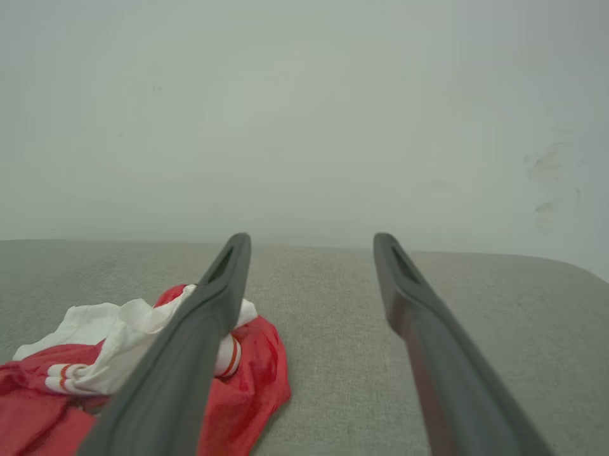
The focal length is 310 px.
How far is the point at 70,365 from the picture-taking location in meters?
0.179

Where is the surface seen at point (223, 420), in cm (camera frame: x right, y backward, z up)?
(-5.2, -19.6, -12.3)

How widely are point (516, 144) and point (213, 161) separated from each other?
1.936 ft

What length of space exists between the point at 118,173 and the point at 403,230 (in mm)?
632

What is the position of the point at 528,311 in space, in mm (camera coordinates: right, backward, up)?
(249, -334, -94)

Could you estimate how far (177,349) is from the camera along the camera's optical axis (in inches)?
2.71

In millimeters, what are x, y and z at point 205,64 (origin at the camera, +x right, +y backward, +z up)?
(-185, -572, 308)

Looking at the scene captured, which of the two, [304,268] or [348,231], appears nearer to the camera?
[304,268]

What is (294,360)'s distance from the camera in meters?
0.275

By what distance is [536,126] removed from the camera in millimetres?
544

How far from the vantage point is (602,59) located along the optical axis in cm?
49.2

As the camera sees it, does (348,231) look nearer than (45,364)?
No

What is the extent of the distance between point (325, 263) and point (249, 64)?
1.293 feet

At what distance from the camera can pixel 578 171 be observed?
561mm

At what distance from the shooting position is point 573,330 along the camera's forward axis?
30.7cm

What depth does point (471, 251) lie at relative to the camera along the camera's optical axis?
0.644 meters

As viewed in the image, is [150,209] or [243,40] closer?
[243,40]

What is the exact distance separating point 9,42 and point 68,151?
241 mm

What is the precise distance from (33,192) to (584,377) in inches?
40.92

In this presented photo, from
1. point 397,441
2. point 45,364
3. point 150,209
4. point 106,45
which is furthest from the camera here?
point 150,209

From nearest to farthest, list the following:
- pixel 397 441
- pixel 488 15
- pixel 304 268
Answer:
1. pixel 397 441
2. pixel 304 268
3. pixel 488 15

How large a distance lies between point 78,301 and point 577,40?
0.848 meters

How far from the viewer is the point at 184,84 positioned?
590mm
